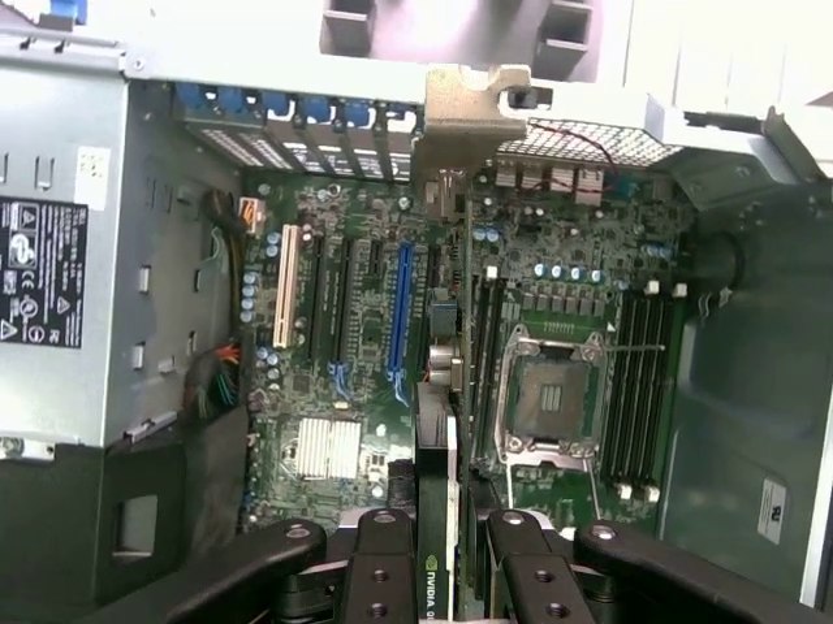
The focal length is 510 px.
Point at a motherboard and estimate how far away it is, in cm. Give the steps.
Location: (354, 317)
Edge pixels: (244, 347), (677, 345)
Span in pixels = √((677 - 244)² + (347 - 345)²) = 433 px
True span ≈ 31.3 cm
Depth = focal length · true span / span in pixels = 510 · 31.3 / 433 = 36.9 cm
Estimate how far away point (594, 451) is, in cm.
37.5
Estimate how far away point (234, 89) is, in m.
0.240
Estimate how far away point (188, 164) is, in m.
0.283
